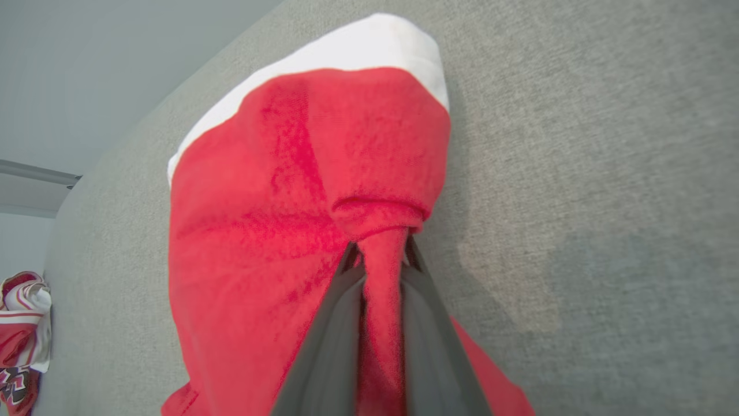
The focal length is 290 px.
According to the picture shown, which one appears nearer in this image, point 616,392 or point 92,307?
point 616,392

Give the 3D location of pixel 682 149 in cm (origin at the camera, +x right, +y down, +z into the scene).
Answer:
(10.0, -1.8, 8.6)

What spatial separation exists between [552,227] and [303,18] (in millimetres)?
201

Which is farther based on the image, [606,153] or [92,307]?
[92,307]

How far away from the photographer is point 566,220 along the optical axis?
0.10m

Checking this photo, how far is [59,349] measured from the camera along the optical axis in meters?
0.32

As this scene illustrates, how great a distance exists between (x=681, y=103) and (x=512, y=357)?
10.2cm

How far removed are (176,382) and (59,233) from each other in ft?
1.31

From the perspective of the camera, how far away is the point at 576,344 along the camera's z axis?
9.0 cm

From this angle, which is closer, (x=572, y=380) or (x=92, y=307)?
(x=572, y=380)

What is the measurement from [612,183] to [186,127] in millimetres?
293

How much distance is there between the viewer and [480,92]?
4.74 inches

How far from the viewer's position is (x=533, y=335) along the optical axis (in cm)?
9.6

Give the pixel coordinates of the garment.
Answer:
(276, 219)

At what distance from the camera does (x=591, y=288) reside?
91 mm

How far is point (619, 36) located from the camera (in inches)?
3.92

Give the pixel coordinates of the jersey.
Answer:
[19, 335]

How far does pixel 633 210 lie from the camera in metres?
0.09

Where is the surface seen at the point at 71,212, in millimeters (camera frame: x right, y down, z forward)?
(-416, 8, 381)
